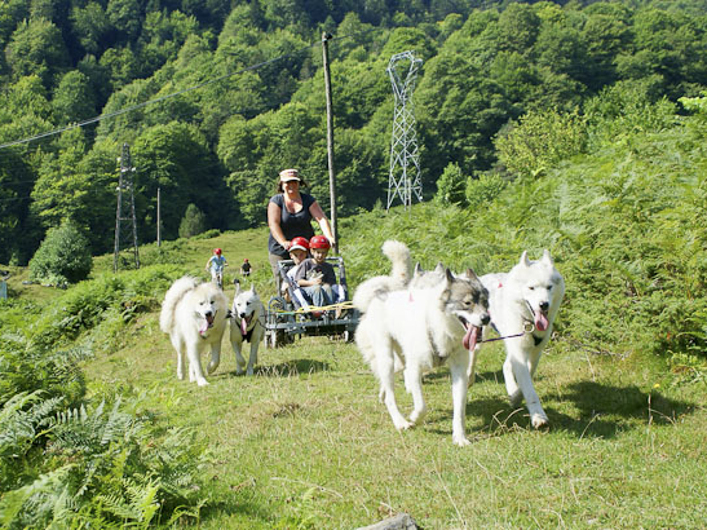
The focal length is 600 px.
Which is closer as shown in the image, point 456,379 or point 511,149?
point 456,379

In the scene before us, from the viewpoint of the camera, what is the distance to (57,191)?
80566 mm

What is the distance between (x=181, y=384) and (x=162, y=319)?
1217 millimetres

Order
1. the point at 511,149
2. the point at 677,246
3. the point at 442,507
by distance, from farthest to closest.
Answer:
the point at 511,149 → the point at 677,246 → the point at 442,507

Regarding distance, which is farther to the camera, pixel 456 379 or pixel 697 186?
pixel 697 186

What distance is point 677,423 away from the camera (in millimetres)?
5151

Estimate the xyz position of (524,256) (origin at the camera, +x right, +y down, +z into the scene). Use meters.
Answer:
(1.55, -0.08, 5.45)

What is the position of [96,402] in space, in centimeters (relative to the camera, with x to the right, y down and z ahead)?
(-248, 133, 587)

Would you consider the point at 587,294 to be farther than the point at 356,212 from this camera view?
No

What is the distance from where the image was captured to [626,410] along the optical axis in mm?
5698

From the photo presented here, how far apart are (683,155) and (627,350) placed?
3.31 m

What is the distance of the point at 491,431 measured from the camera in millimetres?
5339

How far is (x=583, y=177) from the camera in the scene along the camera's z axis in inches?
410

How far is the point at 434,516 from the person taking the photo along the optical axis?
3659 millimetres

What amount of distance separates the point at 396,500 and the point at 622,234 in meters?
5.06

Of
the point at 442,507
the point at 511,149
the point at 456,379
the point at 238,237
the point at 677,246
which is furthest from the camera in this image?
the point at 511,149

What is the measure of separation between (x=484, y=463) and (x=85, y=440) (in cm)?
277

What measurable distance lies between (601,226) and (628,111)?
175ft

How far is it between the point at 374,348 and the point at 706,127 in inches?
254

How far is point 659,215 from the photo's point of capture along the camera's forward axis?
23.7 ft

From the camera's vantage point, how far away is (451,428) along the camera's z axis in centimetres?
555

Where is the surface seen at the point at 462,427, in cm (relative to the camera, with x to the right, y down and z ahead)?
(91, 136, 503)

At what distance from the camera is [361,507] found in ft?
12.6
